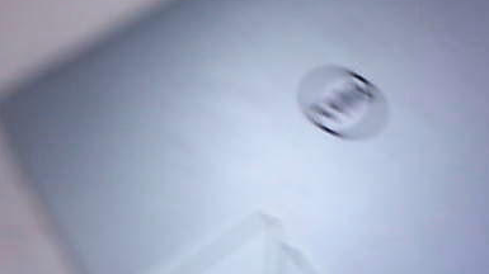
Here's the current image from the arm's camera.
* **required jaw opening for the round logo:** 0.049 m
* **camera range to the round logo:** 0.306 m
